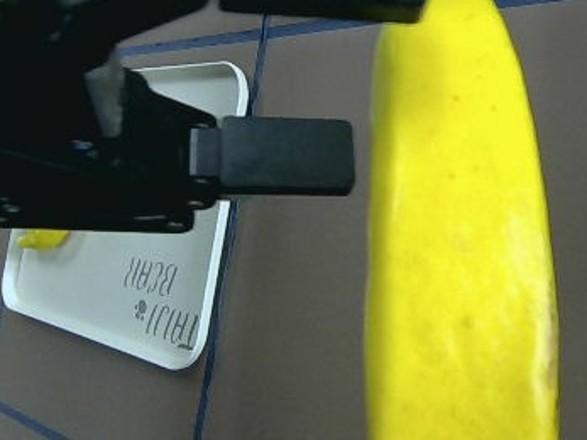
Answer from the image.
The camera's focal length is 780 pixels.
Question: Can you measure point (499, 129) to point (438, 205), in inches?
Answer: about 0.8 inches

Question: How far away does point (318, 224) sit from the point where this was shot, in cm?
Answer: about 58.9 centimeters

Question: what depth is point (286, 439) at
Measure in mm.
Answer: about 580 millimeters

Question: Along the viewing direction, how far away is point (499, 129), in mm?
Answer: about 143 millimeters

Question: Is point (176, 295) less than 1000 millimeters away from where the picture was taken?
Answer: yes

